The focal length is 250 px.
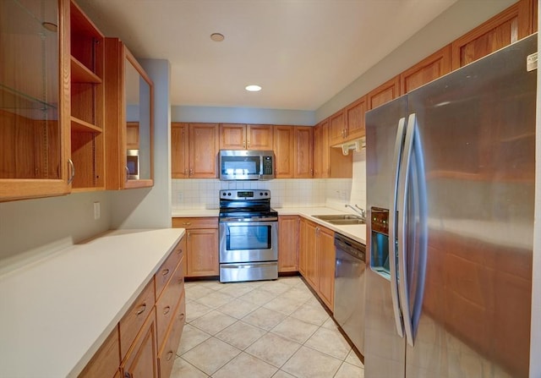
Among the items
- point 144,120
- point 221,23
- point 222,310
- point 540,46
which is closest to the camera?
point 540,46

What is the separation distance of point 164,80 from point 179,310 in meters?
1.92

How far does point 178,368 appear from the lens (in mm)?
1766

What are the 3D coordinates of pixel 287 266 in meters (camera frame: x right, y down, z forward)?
(0.24, 1.05, 3.42)

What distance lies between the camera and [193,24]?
167cm

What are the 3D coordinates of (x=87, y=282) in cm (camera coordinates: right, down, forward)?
(-76, 39, 104)

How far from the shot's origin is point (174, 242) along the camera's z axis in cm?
178

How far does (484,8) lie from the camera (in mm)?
1265

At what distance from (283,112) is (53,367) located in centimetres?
360

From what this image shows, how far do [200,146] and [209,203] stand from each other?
0.83 m

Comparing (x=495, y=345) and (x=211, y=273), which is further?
(x=211, y=273)

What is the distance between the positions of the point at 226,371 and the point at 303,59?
2.49 m

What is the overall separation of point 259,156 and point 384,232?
238cm

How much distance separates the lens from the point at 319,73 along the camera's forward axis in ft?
8.05

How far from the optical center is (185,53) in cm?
208

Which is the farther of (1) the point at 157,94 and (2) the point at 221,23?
(1) the point at 157,94

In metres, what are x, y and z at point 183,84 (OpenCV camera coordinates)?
(-0.94, -1.14, 2.74)

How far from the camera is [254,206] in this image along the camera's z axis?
3.65 m

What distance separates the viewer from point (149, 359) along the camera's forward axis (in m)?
1.19

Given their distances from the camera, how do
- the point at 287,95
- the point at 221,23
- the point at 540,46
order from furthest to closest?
1. the point at 287,95
2. the point at 221,23
3. the point at 540,46

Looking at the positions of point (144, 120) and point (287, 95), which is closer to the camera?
point (144, 120)

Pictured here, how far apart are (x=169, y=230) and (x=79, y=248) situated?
67cm

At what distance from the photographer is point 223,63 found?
7.39ft
